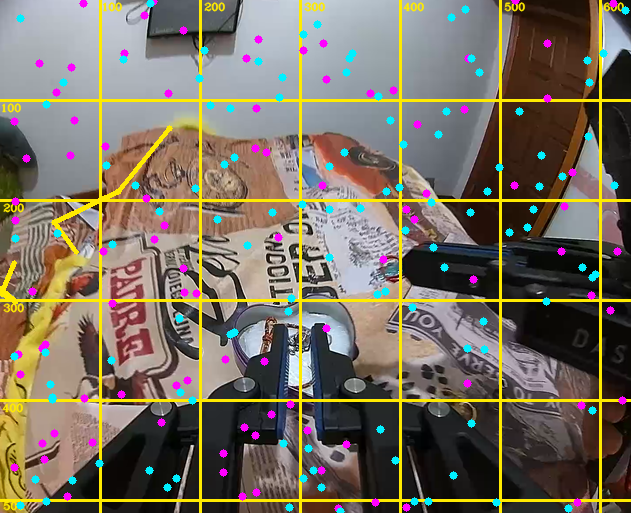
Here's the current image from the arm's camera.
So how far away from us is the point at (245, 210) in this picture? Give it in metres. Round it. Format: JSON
{"estimate_m": 0.50}
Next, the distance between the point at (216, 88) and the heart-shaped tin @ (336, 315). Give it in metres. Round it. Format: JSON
{"estimate_m": 1.26}
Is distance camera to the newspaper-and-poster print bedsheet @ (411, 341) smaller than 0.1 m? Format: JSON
{"estimate": false}
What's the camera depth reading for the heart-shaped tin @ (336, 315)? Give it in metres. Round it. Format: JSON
{"estimate_m": 0.24}
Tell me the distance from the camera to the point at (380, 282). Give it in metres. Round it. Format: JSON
{"estimate_m": 0.30}
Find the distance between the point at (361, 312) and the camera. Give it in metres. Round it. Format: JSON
{"estimate_m": 0.27}
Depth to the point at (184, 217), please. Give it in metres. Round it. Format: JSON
{"estimate_m": 0.41}
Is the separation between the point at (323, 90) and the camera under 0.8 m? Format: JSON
{"estimate": false}
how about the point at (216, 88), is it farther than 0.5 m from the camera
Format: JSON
{"estimate": true}
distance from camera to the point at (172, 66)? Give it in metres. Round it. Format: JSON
{"estimate_m": 0.87}
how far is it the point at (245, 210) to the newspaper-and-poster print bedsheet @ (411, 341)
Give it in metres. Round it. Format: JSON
{"estimate_m": 0.39}
